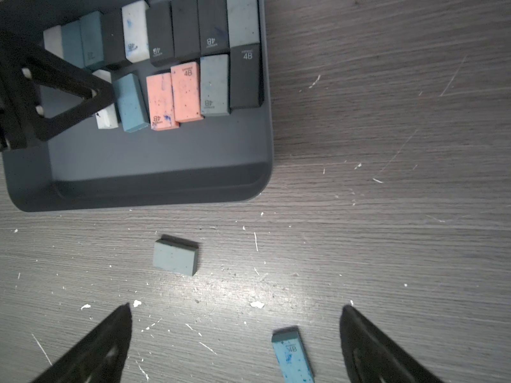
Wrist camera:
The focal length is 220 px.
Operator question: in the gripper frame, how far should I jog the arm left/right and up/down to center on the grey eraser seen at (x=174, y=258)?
6.7 centimetres to the left, 6.2 centimetres down

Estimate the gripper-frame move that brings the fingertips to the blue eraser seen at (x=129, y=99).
10.7 centimetres to the left, 7.1 centimetres up, 15.7 centimetres forward

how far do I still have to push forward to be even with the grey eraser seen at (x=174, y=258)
10.1 centimetres

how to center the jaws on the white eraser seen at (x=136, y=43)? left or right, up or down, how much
9.9 centimetres to the left, 11.5 centimetres up

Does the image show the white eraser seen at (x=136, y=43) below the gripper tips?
no

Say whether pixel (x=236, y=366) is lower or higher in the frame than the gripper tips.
lower

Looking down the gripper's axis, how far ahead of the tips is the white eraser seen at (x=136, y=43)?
17.3 centimetres

